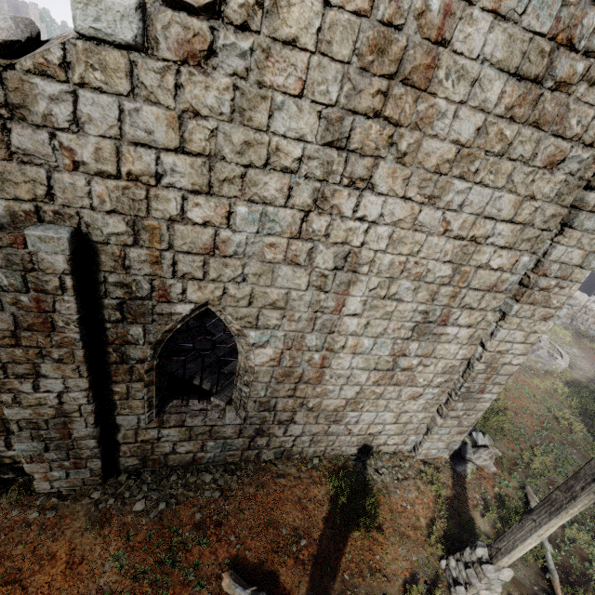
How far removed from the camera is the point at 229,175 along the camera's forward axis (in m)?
4.18

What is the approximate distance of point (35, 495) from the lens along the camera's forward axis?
6.33m

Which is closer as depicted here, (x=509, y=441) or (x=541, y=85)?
(x=541, y=85)

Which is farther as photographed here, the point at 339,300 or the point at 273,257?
the point at 339,300

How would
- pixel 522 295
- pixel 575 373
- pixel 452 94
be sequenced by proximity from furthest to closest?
pixel 575 373 → pixel 522 295 → pixel 452 94

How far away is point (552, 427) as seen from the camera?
11.0 meters

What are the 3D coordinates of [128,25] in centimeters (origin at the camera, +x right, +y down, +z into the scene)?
(-179, -288, 315)

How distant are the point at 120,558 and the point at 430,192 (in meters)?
8.77

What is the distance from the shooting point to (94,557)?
567 cm

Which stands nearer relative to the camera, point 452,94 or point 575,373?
point 452,94

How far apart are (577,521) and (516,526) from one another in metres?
4.98

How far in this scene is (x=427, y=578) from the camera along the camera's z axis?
635 cm

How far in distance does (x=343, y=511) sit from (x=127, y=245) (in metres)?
7.43

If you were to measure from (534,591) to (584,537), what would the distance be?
2.40 m

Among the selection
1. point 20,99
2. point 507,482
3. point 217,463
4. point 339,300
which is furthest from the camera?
point 507,482

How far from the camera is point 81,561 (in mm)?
5578

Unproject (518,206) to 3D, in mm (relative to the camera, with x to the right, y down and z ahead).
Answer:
(3972, -1631, 5352)

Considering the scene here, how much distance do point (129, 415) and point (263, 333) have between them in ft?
11.0

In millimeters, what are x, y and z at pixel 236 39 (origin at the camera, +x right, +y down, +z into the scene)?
(-700, -2964, 3418)

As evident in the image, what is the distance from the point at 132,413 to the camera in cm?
620

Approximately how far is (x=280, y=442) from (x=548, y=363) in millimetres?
13876

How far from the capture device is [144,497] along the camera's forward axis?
6684 millimetres

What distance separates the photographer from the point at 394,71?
3.90m
